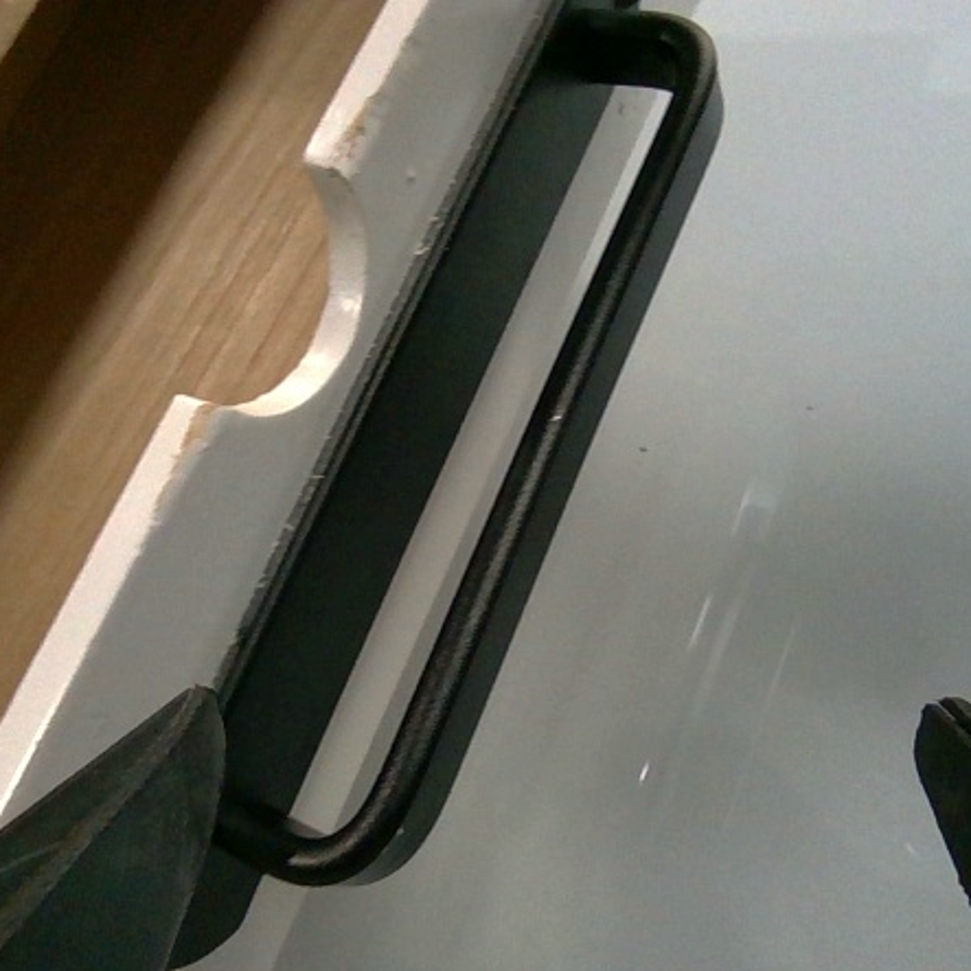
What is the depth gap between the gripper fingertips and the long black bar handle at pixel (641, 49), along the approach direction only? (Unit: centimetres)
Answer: 10.6 centimetres
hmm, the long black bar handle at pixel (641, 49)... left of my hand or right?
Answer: Right
